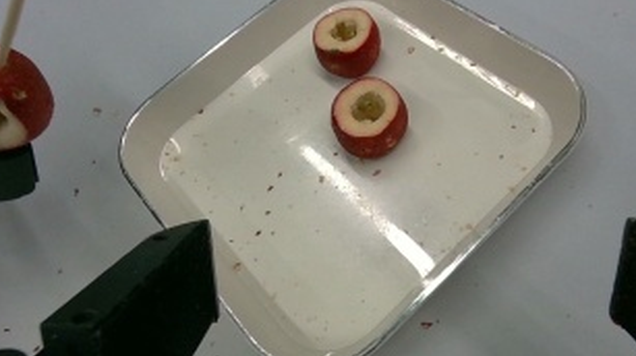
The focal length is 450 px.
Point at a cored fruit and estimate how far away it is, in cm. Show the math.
Position in the image: (367, 110)
Edges: (352, 83), (386, 151)
Apparent size = √((386 − 352)² + (151 − 83)²) = 76 px
Real size ≈ 3.0 cm
Distance from the camera = focal length × real size / apparent size = 450 × 3.0 / 76 = 17.8 cm
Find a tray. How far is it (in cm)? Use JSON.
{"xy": [347, 232], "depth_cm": 17.2}
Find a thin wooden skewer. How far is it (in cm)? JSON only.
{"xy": [5, 30], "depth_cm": 12.0}
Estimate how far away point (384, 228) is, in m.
0.170
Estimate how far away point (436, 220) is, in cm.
16.7
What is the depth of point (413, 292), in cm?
15.6
